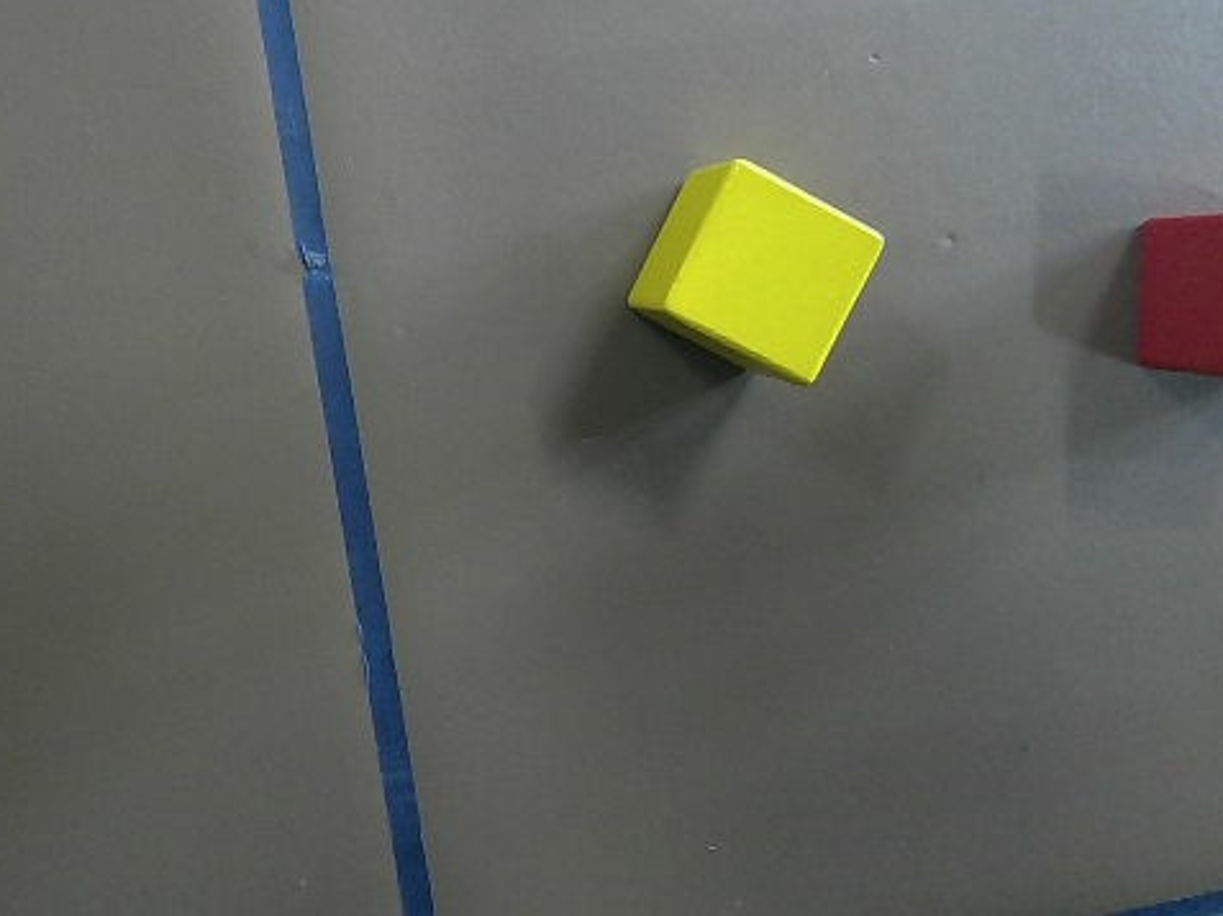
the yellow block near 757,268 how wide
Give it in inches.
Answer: Around 2.3 inches
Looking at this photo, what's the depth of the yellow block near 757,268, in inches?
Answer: Around 13.2 inches
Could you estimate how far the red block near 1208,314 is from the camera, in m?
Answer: Around 0.363 metres
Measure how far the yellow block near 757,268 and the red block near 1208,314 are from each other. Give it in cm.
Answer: Around 14.8 centimetres
